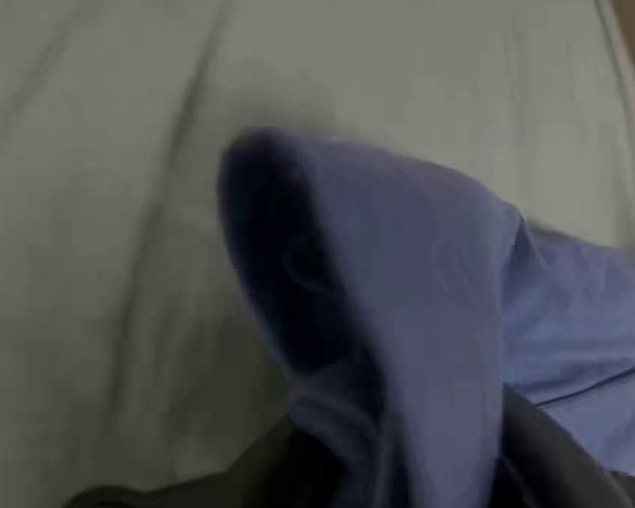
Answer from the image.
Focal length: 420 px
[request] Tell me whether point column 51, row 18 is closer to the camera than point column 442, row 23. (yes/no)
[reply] Yes.
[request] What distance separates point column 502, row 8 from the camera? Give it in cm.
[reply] Approx. 20.7 centimeters.
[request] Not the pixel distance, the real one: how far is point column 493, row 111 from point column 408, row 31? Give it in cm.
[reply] Approx. 6.3 centimeters.
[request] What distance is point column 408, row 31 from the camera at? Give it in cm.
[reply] Approx. 14.3 centimeters.
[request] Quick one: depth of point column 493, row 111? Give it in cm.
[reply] Approx. 17.8 centimeters.
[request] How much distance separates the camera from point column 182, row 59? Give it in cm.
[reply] Approx. 9.0 centimeters.
